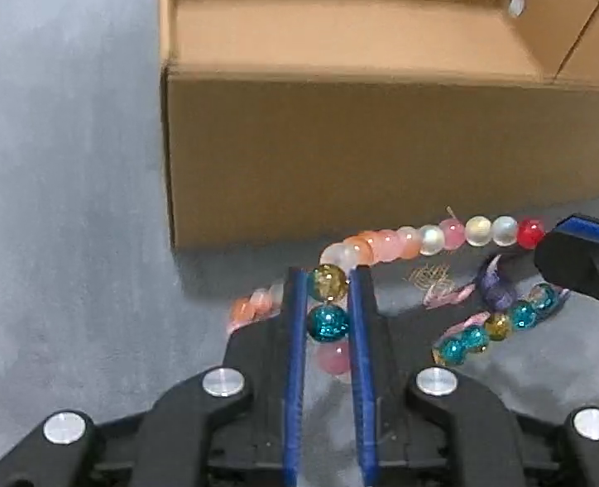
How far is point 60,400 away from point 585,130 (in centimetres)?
25.8

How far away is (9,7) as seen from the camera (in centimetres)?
30.3

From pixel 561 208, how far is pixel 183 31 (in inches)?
10.75

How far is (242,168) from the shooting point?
7.44 inches

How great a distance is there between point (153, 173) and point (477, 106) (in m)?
0.163

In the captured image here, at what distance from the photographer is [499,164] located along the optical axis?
0.216 m

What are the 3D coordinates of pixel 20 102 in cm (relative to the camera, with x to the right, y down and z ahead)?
(-16.7, -7.8, 26.1)

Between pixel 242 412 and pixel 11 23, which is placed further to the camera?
pixel 11 23

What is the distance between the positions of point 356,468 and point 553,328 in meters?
0.127

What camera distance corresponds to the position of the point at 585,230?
0.140 m

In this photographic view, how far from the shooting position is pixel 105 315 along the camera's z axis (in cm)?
21.0

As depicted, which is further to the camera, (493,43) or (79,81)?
(493,43)

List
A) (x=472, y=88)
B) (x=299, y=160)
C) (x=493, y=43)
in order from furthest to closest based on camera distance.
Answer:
(x=493, y=43), (x=299, y=160), (x=472, y=88)

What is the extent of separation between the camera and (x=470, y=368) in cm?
22.6

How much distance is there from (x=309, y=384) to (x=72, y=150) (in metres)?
0.169

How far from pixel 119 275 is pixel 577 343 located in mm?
232

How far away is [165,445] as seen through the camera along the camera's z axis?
69mm

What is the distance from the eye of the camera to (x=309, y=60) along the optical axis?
1.044 feet

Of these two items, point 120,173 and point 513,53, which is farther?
point 513,53

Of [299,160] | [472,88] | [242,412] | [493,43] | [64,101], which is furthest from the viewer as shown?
[493,43]

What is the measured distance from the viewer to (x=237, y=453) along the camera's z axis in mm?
72

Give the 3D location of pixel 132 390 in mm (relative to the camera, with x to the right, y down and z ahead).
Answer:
(-68, 62, 196)

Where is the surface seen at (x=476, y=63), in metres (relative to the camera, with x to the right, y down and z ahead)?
(0.136, -0.134, 0.353)
